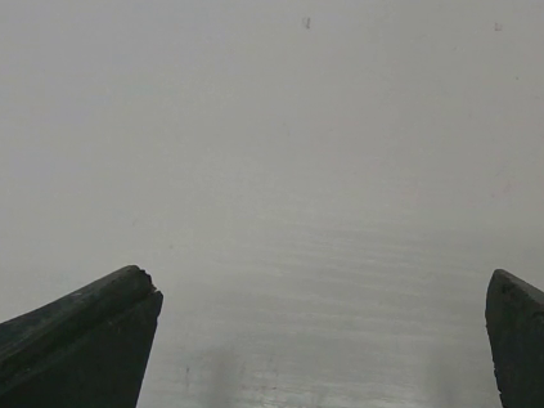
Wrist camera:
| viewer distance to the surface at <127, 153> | 10 inches |
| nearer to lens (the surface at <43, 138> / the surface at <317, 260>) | the surface at <317, 260> |
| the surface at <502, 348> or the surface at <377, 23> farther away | the surface at <377, 23> |
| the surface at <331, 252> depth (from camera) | 8 inches |
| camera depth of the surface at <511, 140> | 9 inches |
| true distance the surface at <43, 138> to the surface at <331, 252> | 5 inches |
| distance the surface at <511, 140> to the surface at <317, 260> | 4 inches |
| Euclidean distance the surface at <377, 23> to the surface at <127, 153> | 5 inches |
